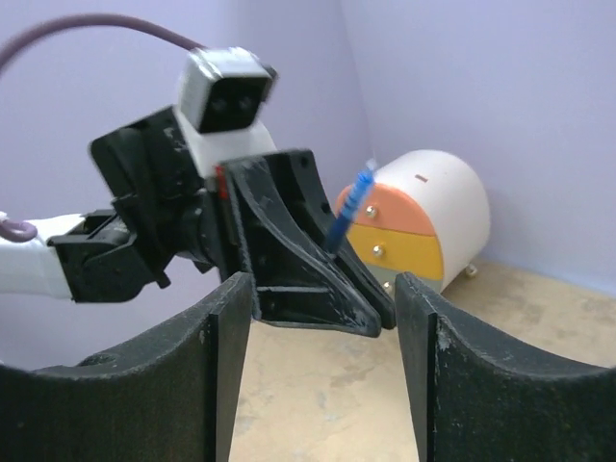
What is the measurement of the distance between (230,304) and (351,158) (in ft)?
2.962

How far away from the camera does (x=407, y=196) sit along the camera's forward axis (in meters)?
0.634

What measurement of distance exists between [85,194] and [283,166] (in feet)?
1.845

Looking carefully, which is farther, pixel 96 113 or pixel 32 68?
pixel 96 113

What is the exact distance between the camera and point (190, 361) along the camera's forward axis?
83mm

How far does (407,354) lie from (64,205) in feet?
2.305

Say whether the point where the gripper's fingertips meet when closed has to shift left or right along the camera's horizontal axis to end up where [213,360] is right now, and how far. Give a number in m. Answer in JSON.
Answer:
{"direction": "left", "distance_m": 0.028}

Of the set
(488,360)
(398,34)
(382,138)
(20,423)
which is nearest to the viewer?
(20,423)

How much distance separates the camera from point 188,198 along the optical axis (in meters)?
0.305

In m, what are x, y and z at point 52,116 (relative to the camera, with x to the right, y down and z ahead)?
(-0.390, -0.174, 0.649)

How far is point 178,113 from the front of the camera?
243 mm

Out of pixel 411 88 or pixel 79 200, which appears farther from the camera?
pixel 411 88

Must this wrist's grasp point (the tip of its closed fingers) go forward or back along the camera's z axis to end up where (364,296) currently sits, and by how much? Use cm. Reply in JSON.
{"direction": "forward", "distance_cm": 7.7}

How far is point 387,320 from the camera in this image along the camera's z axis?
0.218m

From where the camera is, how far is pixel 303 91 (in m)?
0.880

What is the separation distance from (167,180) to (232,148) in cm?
7.0

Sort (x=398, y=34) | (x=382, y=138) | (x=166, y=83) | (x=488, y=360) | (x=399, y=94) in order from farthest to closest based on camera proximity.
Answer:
(x=382, y=138)
(x=399, y=94)
(x=398, y=34)
(x=166, y=83)
(x=488, y=360)

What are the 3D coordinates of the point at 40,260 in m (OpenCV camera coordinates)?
(-0.207, 0.023, 0.328)

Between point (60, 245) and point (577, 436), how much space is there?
13.90 inches

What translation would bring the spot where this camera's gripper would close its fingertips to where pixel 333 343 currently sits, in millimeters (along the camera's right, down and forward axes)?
(41, 184, 596)

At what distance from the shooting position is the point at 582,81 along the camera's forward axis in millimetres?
567

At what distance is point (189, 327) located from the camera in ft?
0.308

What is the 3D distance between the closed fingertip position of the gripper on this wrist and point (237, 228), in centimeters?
10.5

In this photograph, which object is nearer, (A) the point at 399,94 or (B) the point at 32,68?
(B) the point at 32,68

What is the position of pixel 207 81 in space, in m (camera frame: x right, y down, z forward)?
(-0.053, -0.078, 0.220)

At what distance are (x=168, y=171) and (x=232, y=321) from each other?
0.204 m

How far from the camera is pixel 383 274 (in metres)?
0.739
